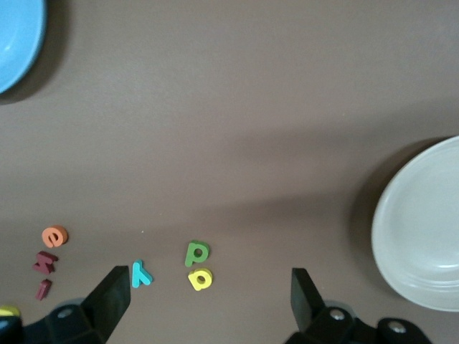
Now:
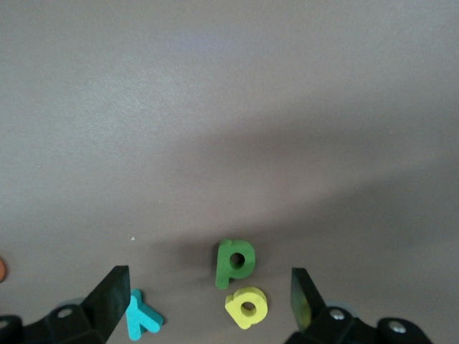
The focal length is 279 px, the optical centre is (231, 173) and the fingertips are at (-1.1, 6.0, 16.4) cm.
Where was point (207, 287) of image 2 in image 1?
[180, 264]
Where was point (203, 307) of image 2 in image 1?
[176, 275]
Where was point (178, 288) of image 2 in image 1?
[163, 262]
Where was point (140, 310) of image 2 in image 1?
[140, 271]
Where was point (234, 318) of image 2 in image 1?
[192, 283]
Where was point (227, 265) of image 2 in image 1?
[192, 254]
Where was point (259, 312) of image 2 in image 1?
[206, 282]
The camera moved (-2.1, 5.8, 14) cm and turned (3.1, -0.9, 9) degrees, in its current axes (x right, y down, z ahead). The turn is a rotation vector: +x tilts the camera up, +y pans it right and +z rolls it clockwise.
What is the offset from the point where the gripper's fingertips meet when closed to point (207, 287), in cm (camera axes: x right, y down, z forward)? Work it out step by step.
In image 1: (180, 264)
Lens distortion: small
Without the rotation = (180, 264) rotated by (-3.1, 0.9, -9) degrees = (200, 287)
Parallax in x = 200 - 207 = -7 px, too small to triangulate
Estimated depth: about 18.9 cm
Right of the camera = (x - centre x) * depth / focal length = (207 - 231) * 18.9 / 279 = -1.6 cm
Down from the camera = (y - centre y) * depth / focal length = (287 - 173) * 18.9 / 279 = 7.7 cm
From the fingertips = (right, down, depth) - fingertips = (-1.6, 7.7, 18.9) - (-1.1, 6.0, 16.4) = (-0.5, 1.7, 2.5) cm
Between the fingers? no
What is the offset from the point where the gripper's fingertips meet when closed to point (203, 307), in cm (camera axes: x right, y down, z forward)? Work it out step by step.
In image 1: (176, 275)
Lens distortion: small
Without the rotation = (176, 275) rotated by (-3.1, 0.9, -9) degrees = (197, 299)
Parallax in y = 299 - 307 = -8 px, too small to triangulate
Estimated depth: about 19.2 cm
Right of the camera: about -1.9 cm
Down from the camera: about 9.4 cm
From the fingertips = (right, down, depth) - fingertips = (-1.9, 9.4, 19.2) - (-1.1, 6.0, 16.4) = (-0.8, 3.4, 2.8) cm
Between the fingers? no
